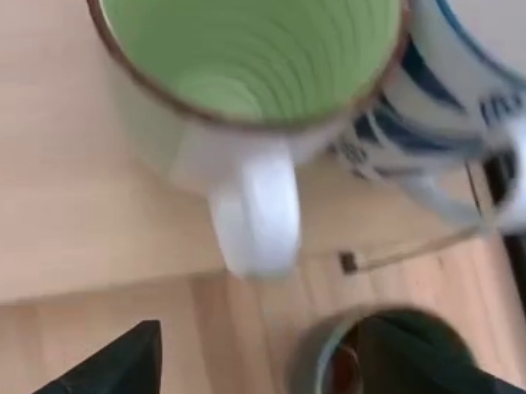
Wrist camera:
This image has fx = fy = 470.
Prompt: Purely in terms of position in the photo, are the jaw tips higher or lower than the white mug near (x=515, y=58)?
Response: lower

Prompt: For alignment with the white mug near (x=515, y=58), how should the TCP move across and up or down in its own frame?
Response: right 7.1 cm and up 6.2 cm

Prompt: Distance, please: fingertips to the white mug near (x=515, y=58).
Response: 10.4 cm

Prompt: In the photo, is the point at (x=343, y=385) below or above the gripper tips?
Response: below

